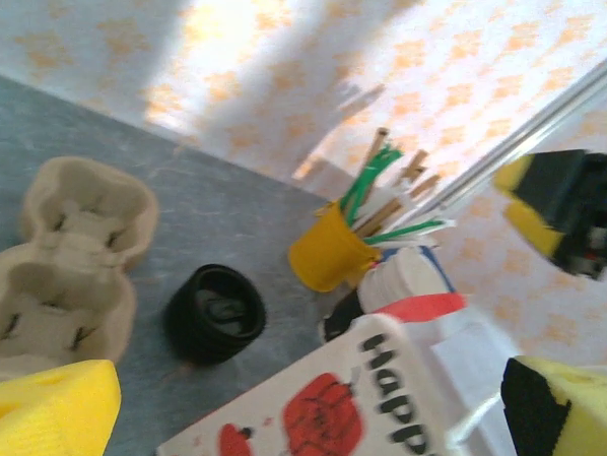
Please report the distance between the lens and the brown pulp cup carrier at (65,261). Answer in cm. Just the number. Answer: 30.9
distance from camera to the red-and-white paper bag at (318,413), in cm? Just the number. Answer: 21.4
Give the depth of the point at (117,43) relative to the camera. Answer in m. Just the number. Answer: 0.496
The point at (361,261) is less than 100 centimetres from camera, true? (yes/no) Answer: Yes.
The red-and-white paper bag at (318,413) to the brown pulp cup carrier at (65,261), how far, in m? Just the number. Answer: 0.228
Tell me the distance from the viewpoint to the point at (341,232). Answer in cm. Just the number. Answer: 53.1
